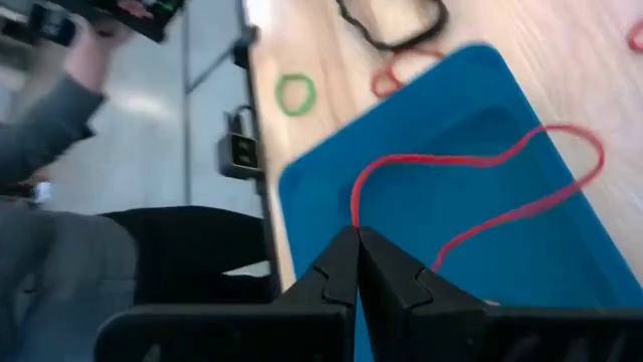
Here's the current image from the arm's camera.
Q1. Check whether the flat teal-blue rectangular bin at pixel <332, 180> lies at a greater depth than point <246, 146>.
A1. nope

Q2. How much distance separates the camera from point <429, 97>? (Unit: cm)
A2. 22.5

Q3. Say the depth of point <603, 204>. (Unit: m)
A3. 0.188

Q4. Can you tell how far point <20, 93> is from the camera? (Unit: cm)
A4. 386.2

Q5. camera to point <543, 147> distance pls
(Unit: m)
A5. 0.211

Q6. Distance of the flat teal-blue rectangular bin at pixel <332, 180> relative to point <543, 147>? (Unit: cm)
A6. 16.3

